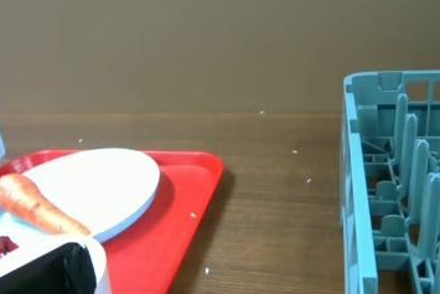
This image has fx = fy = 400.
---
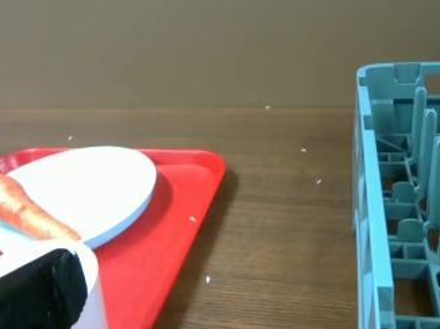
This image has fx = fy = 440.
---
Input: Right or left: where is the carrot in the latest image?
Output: left
